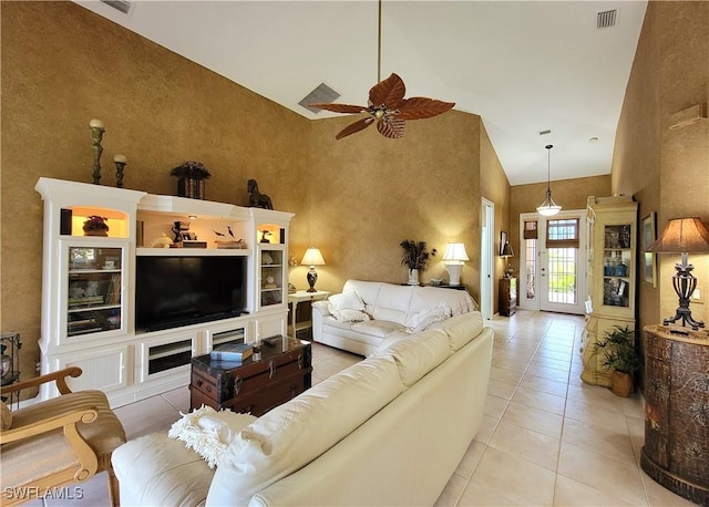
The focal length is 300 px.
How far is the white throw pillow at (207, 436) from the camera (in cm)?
135.0
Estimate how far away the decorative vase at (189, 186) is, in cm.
362.9
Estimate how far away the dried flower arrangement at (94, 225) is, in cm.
289.1
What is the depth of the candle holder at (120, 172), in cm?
302.7
